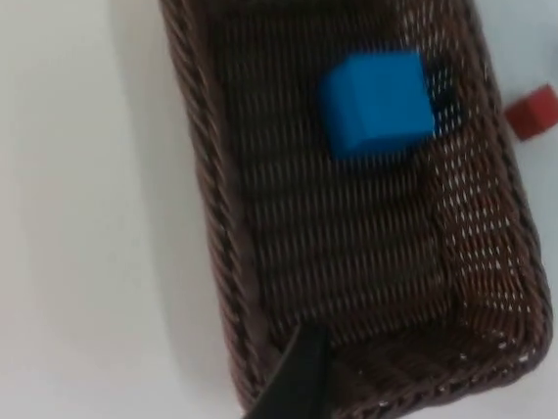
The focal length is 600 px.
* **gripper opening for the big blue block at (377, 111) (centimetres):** 7
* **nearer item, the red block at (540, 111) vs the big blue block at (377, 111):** big blue block
